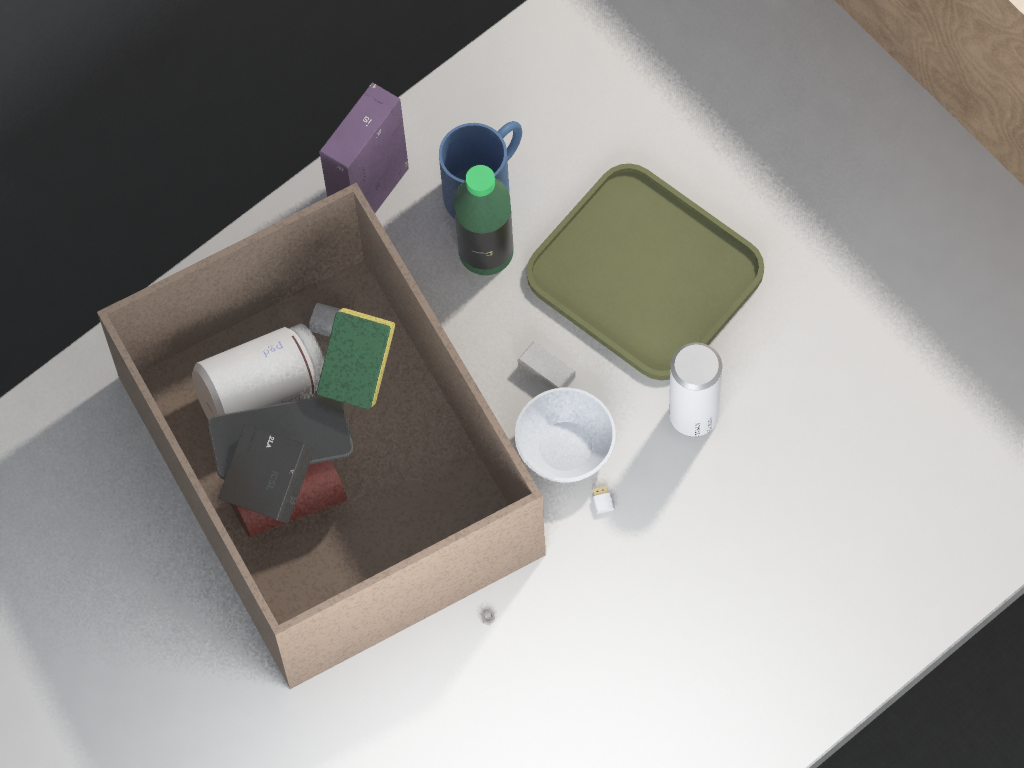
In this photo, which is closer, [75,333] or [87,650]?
[87,650]

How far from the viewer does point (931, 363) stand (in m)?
3.753

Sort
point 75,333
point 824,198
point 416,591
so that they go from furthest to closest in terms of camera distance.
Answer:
1. point 75,333
2. point 824,198
3. point 416,591

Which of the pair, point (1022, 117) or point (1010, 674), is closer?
point (1022, 117)

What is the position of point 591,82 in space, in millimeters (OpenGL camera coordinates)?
(88, 332, -3896)

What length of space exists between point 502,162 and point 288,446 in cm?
40.4

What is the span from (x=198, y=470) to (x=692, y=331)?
0.545 meters

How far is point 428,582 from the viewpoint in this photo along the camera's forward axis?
3.569 m

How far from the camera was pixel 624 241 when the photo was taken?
3816 millimetres

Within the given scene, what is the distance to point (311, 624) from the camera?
3.500m

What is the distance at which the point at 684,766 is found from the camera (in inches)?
141.19

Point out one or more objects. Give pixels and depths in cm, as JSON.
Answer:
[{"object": "sponge", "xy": [355, 358], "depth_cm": 361.1}, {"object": "bowl", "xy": [565, 434], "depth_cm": 372.8}]

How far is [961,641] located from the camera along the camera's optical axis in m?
3.641

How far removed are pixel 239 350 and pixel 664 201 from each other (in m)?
0.499

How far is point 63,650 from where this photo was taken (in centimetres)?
365.4

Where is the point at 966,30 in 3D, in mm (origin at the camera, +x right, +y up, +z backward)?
(475, 370, -3694)

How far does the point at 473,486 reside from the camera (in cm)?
370.9

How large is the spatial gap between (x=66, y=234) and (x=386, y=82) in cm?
50.7
